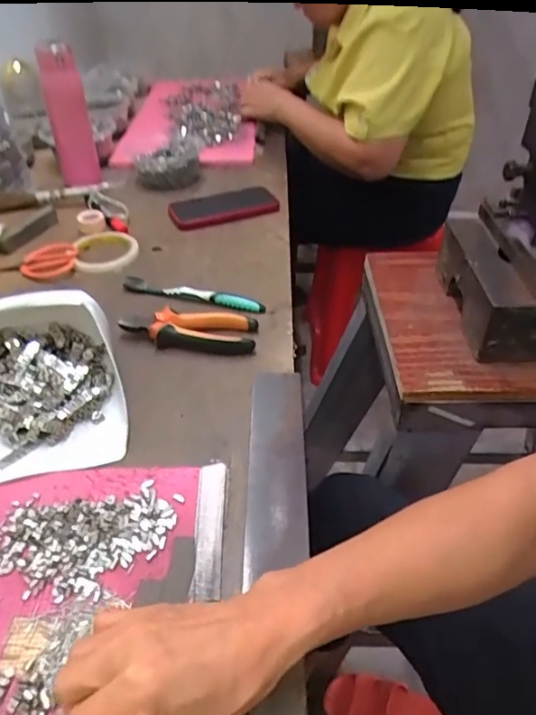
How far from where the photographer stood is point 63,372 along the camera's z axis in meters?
0.505

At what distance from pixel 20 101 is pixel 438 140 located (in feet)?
2.918

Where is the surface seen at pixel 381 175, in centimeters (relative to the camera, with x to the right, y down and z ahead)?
(23.8, -38.2, 110.5)

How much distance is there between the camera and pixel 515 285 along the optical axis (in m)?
0.594

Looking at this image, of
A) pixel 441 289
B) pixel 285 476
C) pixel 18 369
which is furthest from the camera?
pixel 441 289

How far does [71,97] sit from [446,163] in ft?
2.719

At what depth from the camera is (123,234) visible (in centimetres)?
76.1

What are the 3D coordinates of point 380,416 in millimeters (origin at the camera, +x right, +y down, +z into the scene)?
(234, 123, 1095)

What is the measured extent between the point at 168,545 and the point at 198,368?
8.36 inches

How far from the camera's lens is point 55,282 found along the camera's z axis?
2.278 ft

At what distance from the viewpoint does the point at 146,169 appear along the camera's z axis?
2.965 ft

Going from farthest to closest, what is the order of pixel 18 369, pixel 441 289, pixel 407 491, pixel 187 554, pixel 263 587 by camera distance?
pixel 441 289
pixel 407 491
pixel 18 369
pixel 187 554
pixel 263 587

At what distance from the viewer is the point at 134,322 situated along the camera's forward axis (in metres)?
0.589

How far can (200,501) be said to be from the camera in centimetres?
42.1

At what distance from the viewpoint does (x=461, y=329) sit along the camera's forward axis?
66.7 centimetres

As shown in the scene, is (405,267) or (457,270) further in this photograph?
(405,267)

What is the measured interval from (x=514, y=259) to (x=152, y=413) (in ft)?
1.516

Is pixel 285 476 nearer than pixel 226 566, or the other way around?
pixel 226 566

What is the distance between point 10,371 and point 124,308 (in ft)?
0.649

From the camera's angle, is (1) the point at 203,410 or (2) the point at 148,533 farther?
(1) the point at 203,410

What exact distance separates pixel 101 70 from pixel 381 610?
1377 millimetres

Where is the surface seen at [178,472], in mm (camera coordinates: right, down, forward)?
(-76, 97, 444)

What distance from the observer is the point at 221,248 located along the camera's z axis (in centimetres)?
74.5
